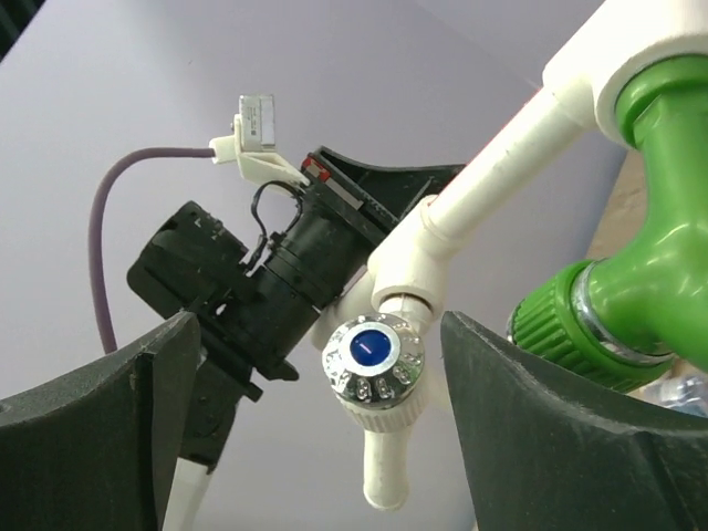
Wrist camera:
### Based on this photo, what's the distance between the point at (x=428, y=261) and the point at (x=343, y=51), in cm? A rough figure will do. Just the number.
61

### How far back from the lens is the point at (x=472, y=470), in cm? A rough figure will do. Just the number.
12

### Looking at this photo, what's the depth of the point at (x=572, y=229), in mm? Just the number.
841

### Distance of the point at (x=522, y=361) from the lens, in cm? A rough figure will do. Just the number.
11

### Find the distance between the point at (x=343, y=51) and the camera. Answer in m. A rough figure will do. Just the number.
0.76

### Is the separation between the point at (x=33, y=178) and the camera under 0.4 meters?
No.

